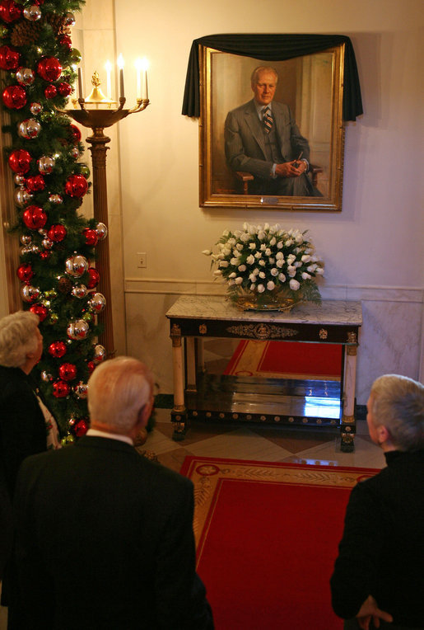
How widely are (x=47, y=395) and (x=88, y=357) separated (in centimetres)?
38

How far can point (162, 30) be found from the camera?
5.75m

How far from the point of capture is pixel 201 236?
6082 millimetres

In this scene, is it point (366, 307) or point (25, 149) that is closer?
point (25, 149)

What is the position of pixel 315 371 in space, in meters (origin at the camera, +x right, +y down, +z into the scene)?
(0.91, 0.50, 5.96)

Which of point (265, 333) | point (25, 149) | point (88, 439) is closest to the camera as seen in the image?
point (88, 439)

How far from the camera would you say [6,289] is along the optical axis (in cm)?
418

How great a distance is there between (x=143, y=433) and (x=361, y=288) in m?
2.26

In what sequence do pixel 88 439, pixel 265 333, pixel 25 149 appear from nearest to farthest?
pixel 88 439 → pixel 25 149 → pixel 265 333

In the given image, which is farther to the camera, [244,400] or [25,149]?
[244,400]

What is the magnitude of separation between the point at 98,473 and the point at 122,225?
4.43m

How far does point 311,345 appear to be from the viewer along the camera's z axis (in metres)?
5.79

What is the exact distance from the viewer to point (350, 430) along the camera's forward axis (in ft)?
17.8

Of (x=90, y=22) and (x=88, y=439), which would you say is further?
(x=90, y=22)

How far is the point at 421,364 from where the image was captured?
5.94 m

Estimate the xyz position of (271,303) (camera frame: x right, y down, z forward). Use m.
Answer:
(0.48, -0.10, 5.50)

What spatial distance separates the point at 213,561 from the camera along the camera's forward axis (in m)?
3.96

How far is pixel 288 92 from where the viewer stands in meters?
5.63

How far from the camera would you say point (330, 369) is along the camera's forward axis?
5914mm

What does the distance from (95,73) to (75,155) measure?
3.16ft

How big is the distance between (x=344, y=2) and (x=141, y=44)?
1725 millimetres

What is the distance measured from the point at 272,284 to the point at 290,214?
0.91 meters

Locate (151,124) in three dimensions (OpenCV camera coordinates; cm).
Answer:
(-53, -166, 593)
